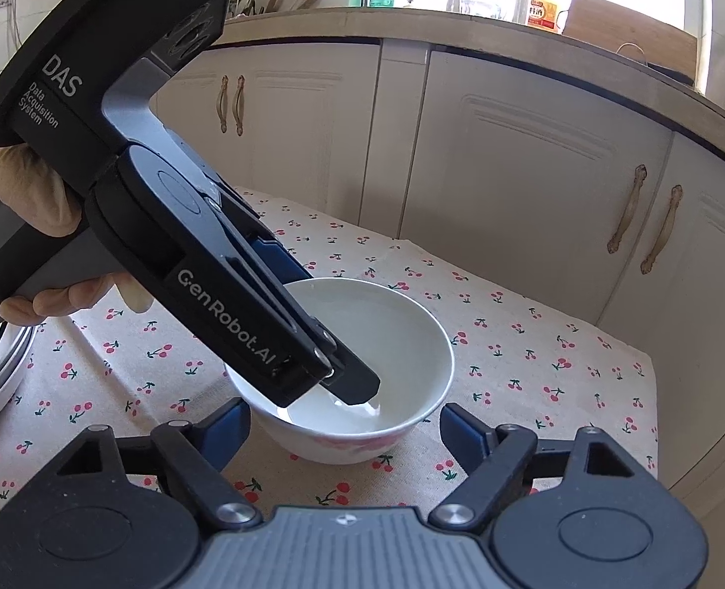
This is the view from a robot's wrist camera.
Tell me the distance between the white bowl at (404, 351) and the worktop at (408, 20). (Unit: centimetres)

49.3 cm

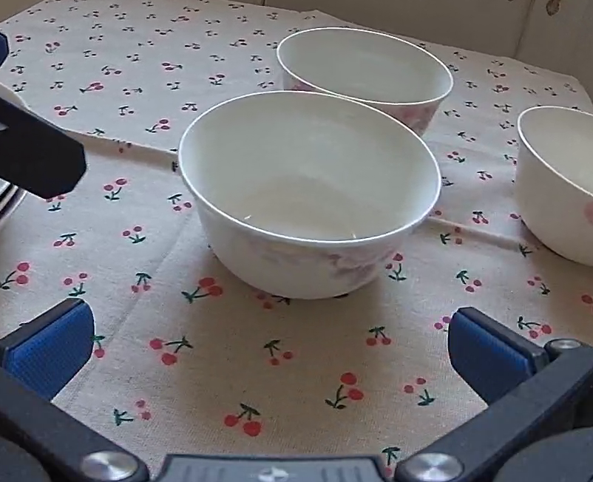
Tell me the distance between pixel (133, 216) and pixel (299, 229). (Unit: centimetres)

8.4 cm

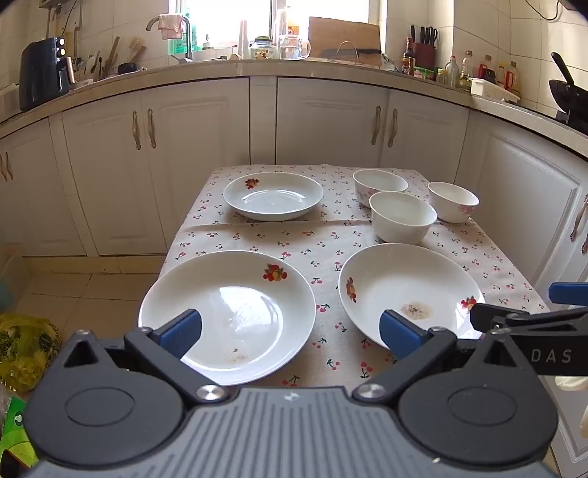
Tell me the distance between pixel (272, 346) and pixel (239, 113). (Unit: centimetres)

77.9 cm

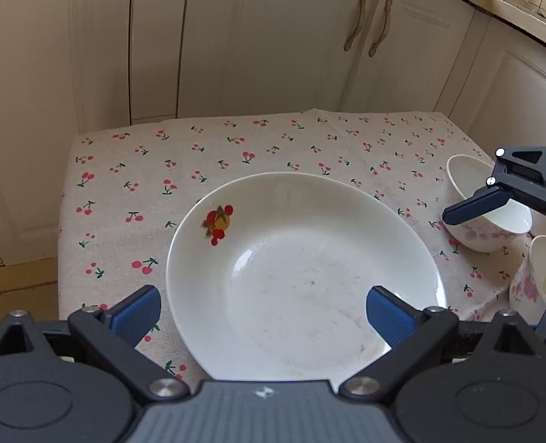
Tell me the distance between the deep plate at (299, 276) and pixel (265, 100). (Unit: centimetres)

49.6 cm

